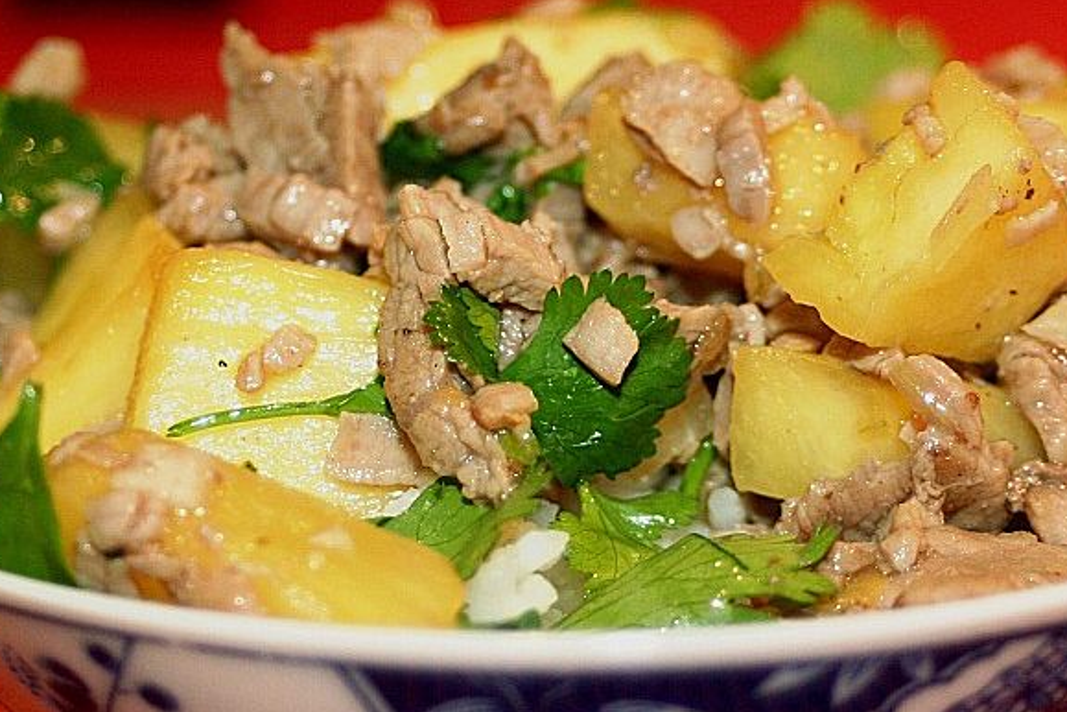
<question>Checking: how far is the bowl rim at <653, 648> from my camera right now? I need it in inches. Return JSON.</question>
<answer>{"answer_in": 7.9}</answer>
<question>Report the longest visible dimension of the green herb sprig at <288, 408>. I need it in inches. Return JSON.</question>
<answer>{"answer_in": 0.7}</answer>
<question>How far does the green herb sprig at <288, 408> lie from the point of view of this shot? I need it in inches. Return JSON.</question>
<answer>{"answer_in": 9.5}</answer>
